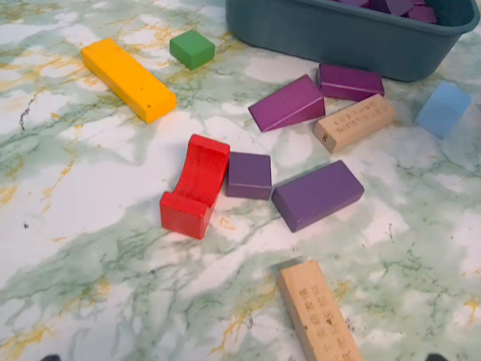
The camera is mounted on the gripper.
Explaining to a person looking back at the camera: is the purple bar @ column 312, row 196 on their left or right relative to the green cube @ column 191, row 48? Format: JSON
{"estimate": "left"}

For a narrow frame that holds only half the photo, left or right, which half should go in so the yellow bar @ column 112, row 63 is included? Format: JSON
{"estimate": "left"}

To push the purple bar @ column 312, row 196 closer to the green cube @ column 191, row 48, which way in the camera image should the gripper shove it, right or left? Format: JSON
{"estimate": "left"}

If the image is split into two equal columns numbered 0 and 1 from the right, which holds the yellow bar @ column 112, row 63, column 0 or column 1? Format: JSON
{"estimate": "column 1"}

